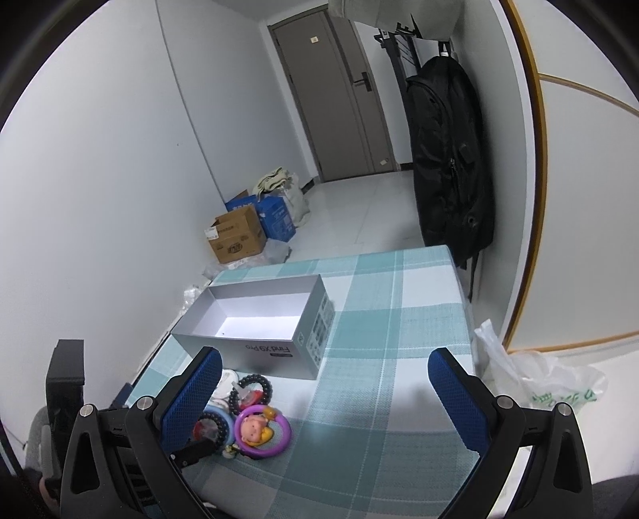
depth from camera for pixel <182, 262>
Measure in cm. Round it. Number only.
=> 110
Relative to the camera, is pixel <153, 286> farther off than pixel <502, 162>?
=> Yes
Pixel <182, 262> and pixel <153, 286>: distance, in cm? Round it. Number only.
=> 21
Is pixel <177, 315> nearer to the camera than pixel <413, 456>, or the other way round?
=> pixel <413, 456>
depth of pixel <222, 399>
Measure in cm. Round it. Number only.
=> 23
Tell me the distance from the camera to pixel <303, 112>. Measure in cm. Round it. Number only.
=> 213
